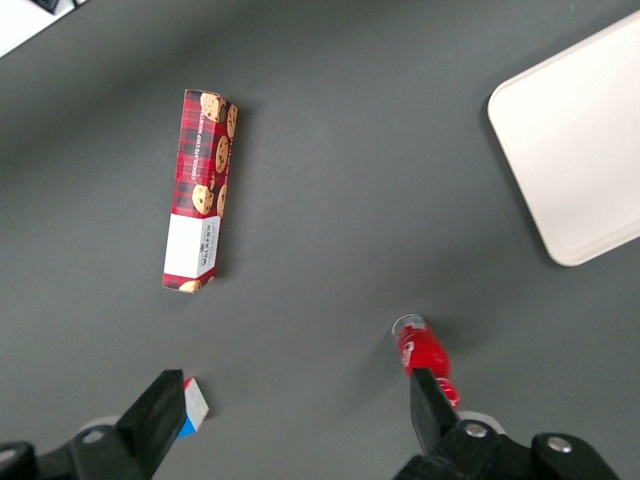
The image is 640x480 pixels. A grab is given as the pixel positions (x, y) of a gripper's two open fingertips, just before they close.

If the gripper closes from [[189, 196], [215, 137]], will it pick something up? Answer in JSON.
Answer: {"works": false, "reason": "too_narrow"}

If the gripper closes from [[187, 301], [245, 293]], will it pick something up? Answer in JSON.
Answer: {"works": false, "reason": "misses"}

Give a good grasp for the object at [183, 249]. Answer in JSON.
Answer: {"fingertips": [[168, 186], [229, 204]]}

